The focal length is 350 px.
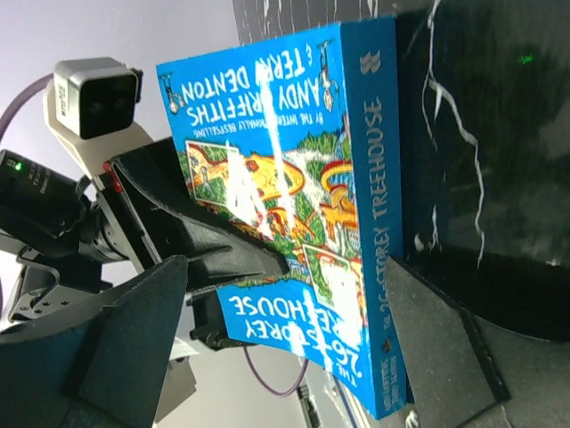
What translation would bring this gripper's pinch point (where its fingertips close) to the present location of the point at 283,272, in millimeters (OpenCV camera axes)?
(-1, 12, 51)

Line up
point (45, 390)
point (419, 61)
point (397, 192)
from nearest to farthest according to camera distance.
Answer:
point (45, 390) < point (419, 61) < point (397, 192)

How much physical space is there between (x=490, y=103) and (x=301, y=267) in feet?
0.41

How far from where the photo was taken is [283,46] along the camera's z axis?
130mm

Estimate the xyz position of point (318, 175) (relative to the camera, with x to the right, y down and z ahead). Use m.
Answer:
(0.013, -0.018, 0.148)

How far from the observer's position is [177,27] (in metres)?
0.56

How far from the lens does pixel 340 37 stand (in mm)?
110

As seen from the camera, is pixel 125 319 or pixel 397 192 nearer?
pixel 125 319

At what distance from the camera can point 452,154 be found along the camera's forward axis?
4.12 inches

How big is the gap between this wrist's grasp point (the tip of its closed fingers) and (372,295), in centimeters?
4.2

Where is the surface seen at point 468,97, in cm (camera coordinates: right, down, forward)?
(4.8, -3.2, 9.2)

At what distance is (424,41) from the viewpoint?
0.10 metres

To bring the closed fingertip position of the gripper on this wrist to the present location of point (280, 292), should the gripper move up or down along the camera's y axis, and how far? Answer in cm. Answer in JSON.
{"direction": "down", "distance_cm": 2.6}

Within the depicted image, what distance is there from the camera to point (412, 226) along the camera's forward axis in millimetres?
140

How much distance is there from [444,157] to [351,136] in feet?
0.11

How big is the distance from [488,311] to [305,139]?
91 mm

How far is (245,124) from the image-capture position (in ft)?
0.54

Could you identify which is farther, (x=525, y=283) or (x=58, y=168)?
(x=58, y=168)

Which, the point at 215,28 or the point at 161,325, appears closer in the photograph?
the point at 161,325

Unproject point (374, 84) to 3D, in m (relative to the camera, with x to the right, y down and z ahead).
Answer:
(0.030, -0.046, 0.120)

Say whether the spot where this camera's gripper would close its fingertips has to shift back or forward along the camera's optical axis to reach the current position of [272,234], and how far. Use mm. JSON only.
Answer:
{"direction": "forward", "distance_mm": 44}

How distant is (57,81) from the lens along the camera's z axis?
7.93 inches

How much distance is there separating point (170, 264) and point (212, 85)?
8.7 centimetres

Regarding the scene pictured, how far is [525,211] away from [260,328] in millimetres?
190

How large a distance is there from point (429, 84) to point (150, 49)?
577mm

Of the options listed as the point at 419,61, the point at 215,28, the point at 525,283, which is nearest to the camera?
the point at 525,283

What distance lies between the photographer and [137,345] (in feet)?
0.33
